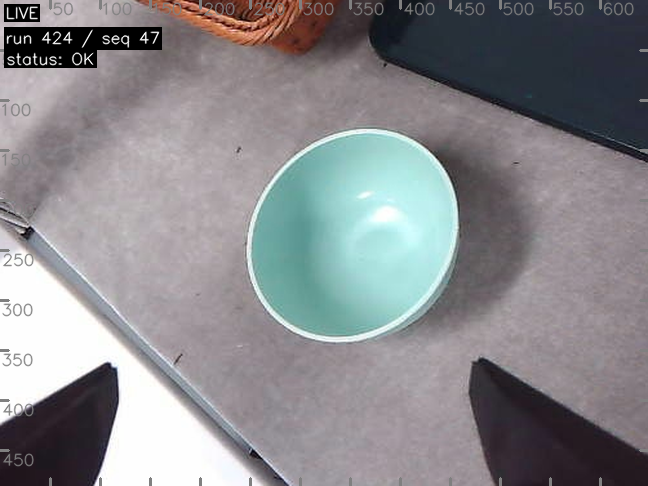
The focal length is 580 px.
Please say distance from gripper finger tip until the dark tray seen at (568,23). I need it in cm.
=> 31.5 cm.
